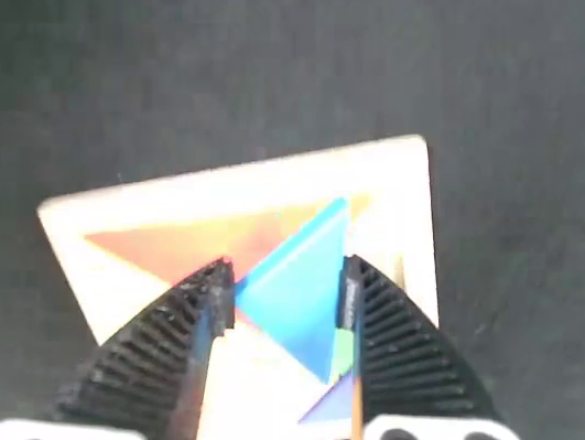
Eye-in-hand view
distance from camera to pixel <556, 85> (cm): 15.4
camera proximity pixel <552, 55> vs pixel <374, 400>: pixel <374, 400>
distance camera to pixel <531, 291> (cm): 18.9
